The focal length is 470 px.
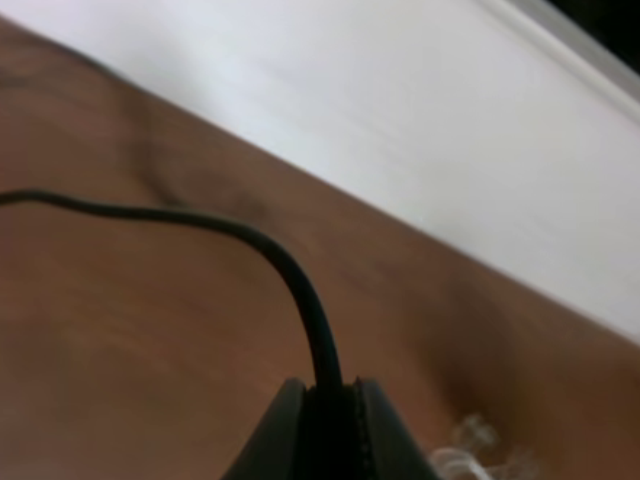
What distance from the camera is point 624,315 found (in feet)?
2.798

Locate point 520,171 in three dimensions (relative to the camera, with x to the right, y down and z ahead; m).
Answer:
(0.276, -0.094, 0.642)

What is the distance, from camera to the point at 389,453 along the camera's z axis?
0.210ft

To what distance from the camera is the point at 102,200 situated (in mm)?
574

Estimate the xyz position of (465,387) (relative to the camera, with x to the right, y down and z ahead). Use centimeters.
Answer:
(21.9, 22.3, 70.5)

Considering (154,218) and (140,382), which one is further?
(154,218)

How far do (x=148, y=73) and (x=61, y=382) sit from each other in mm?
416

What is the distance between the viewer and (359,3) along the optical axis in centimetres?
50.8

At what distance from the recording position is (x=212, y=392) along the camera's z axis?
1.762 feet

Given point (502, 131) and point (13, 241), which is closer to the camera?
point (13, 241)

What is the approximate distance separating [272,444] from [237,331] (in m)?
0.529

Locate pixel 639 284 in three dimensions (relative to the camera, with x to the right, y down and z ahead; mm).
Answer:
(539, 76, 775)

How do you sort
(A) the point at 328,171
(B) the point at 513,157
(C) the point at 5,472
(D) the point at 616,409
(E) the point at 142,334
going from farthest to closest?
(D) the point at 616,409, (A) the point at 328,171, (B) the point at 513,157, (E) the point at 142,334, (C) the point at 5,472

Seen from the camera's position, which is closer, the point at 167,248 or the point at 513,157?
the point at 167,248

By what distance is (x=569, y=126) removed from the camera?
0.566 metres

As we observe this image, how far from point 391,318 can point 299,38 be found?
403 mm

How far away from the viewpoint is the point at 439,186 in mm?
702

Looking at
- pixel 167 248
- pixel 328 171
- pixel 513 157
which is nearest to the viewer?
pixel 167 248

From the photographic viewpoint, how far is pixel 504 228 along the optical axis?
0.742m

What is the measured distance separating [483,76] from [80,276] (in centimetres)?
51.0

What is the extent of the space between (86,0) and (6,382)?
1.489ft

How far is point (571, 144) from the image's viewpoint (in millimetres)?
585

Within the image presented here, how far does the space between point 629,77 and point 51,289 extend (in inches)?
26.92
